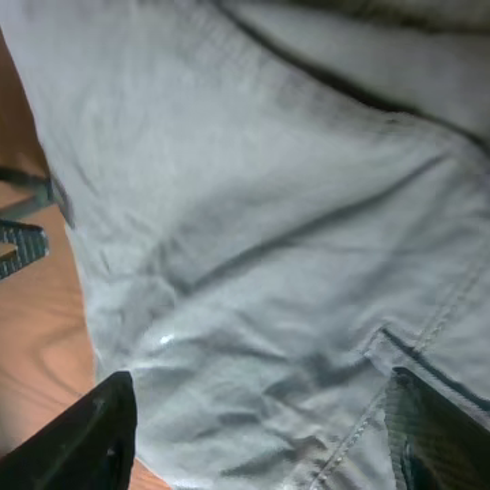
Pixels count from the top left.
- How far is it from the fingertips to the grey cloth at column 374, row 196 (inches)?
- Close to 3.7 inches.
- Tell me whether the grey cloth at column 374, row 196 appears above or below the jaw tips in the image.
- The grey cloth at column 374, row 196 appears above the jaw tips in the image.
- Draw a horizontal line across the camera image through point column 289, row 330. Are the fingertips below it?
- Yes.
